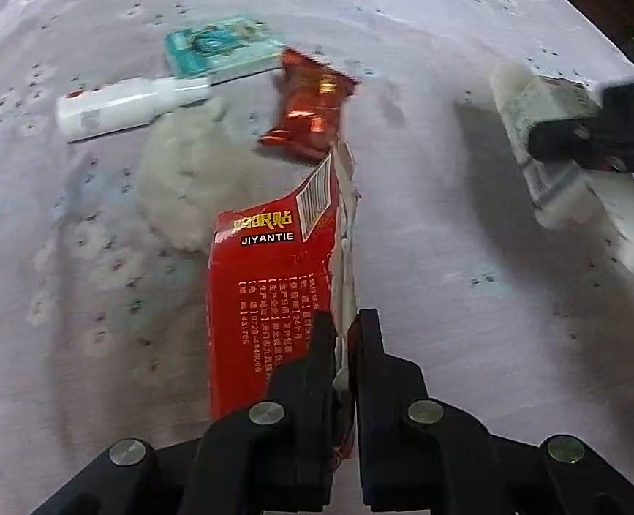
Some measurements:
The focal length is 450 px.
Now determine: the spot at (404,262) or the spot at (34,493), which is farther from the camera? Use a full sentence.
Answer:
In this photo, of the spot at (404,262) and the spot at (34,493), the more distant one is the spot at (404,262).
nearer the camera? the spot at (422,190) or the spot at (300,237)
Use a full sentence.
Answer:
The spot at (422,190) and the spot at (300,237) differ in depth, and the closer of them is the spot at (300,237).
For this image, determine the depth of the spot at (165,64). Roughly is fine. Use a full sentence.
Answer:
From where the picture was taken, the spot at (165,64) is about 293mm away.
What's the camera's distance to the spot at (466,64)? Roughly is fine. Use a full sentence.
Answer:
In this image, the depth of the spot at (466,64) is roughly 324mm.
How far away does the spot at (537,156) sit from the point where this was shot? Roughly is fine. Use a full sentence.
Answer:
The spot at (537,156) has a depth from the camera of 191mm.
dist the spot at (537,156) to the spot at (165,64)? Roughly is fine. Use a full sentence.
Answer:
The straight-line distance between the spot at (537,156) and the spot at (165,64) is 256mm.
